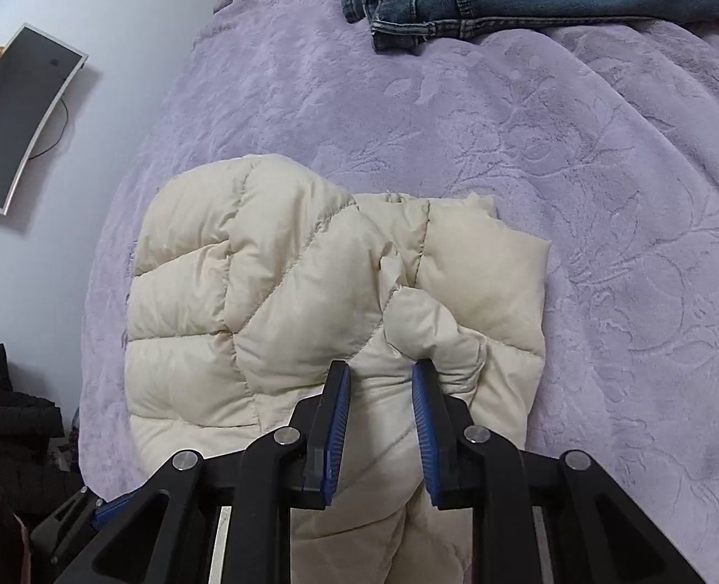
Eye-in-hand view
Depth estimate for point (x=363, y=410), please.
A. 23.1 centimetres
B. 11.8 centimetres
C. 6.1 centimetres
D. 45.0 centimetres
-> B.
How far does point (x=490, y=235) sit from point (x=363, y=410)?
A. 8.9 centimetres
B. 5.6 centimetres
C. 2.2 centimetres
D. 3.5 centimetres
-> A.
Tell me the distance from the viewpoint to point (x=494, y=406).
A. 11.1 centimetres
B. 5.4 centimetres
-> A.
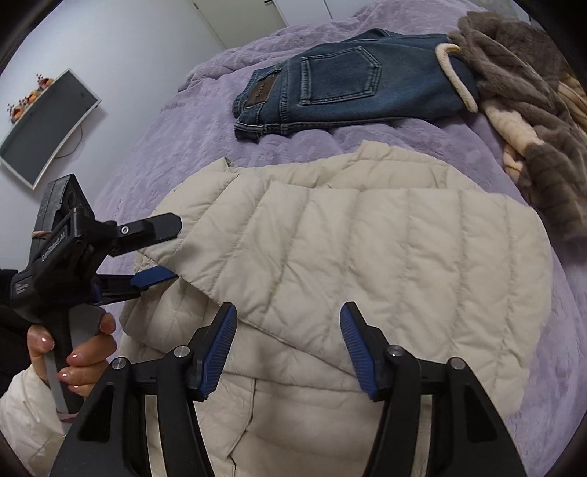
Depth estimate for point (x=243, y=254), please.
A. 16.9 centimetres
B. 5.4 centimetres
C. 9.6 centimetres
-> A.
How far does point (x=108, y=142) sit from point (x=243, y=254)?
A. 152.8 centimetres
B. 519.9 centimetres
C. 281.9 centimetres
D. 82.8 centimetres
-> A.
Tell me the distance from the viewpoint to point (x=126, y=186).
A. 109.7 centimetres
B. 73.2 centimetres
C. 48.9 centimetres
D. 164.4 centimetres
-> C.
